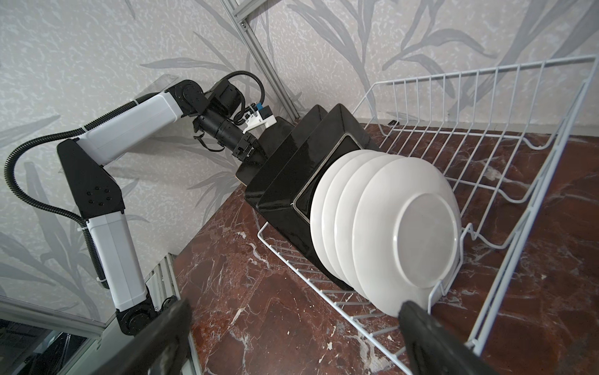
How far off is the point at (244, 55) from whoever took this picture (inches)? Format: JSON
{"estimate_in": 30.4}
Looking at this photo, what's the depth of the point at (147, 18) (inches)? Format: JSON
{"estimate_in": 23.5}
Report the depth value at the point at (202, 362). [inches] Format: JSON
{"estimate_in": 17.6}
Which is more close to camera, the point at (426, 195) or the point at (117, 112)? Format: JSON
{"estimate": "point at (426, 195)"}
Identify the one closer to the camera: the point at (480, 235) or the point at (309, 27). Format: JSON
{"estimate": "point at (480, 235)"}
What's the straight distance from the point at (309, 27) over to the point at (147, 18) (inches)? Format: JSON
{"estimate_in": 18.0}
